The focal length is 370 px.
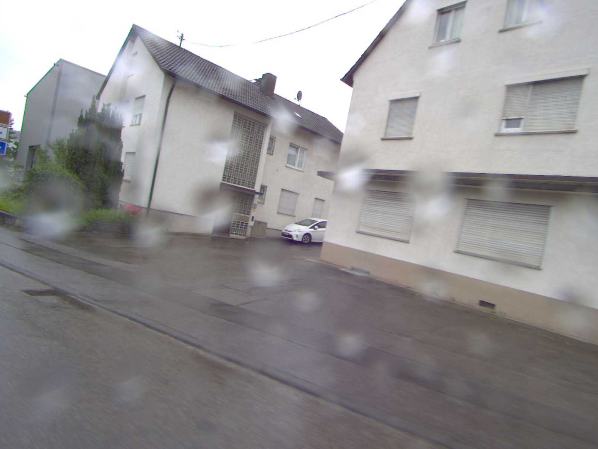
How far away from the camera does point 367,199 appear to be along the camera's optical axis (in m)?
12.8

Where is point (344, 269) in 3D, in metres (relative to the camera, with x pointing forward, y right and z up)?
(12.54, 1.58, -1.50)

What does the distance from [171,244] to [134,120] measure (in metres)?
8.66

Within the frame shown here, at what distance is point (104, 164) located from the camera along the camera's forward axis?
1662cm

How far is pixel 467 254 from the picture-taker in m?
9.86

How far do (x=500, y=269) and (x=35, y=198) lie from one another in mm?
15697

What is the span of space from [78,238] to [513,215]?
13.6 meters

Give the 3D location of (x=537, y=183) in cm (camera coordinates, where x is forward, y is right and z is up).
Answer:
(830, 558, 92)

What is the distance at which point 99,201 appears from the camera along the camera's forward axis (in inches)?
649

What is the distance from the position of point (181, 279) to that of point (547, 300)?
842 centimetres

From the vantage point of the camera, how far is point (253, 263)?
37.9ft

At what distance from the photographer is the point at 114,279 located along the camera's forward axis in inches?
298

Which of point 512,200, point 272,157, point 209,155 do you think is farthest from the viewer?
point 272,157

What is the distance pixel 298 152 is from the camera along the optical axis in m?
23.3

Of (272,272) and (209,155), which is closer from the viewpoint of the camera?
(272,272)

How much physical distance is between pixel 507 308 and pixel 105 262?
396 inches

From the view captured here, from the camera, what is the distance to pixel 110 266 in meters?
8.95

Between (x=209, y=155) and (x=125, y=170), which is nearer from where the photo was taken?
(x=209, y=155)

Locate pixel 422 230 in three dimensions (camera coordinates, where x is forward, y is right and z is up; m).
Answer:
(11.03, 3.77, -0.17)

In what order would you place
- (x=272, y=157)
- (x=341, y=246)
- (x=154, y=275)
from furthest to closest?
(x=272, y=157) → (x=341, y=246) → (x=154, y=275)

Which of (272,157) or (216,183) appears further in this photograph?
(272,157)

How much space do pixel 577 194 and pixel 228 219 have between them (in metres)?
15.5

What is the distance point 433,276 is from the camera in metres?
10.5
